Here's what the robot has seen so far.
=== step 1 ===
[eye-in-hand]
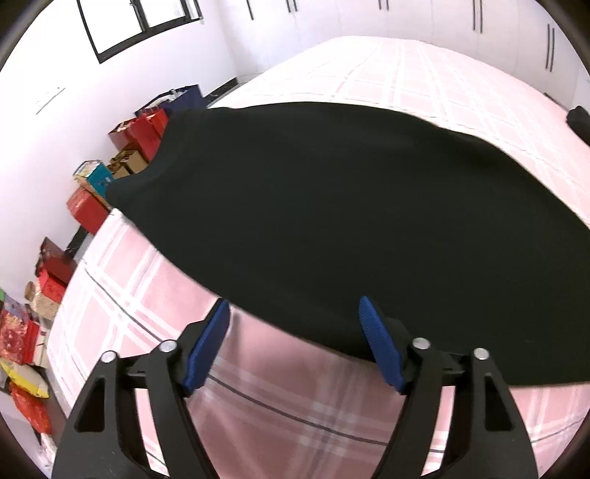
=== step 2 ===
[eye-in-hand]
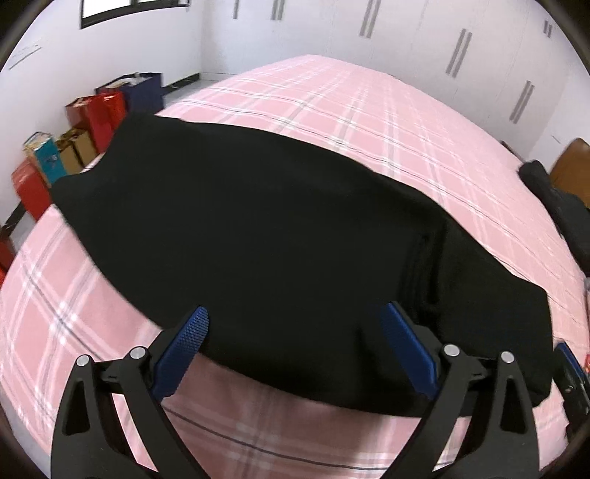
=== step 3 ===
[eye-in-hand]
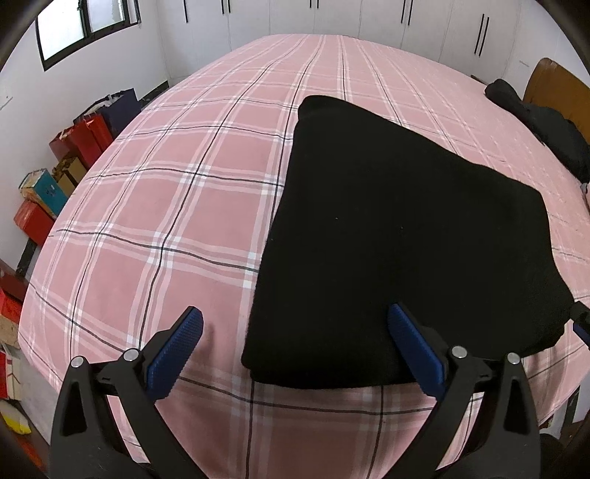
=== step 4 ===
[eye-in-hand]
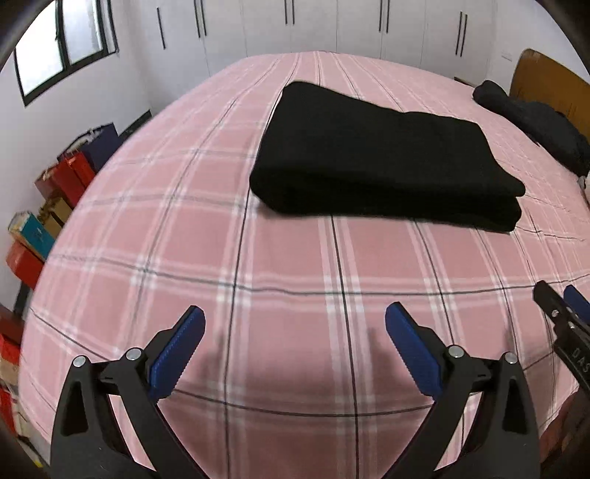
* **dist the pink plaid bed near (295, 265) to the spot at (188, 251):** 90 mm
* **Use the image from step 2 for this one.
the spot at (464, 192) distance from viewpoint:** 308 mm
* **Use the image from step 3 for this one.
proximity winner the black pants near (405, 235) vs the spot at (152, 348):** the spot at (152, 348)
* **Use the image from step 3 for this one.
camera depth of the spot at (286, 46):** 613 mm
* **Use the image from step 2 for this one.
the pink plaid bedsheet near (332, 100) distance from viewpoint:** 420 mm
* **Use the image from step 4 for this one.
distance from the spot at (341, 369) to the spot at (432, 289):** 96 mm
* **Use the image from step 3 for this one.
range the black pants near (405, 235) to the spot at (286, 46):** 851 mm
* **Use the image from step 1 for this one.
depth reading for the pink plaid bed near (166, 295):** 141 mm
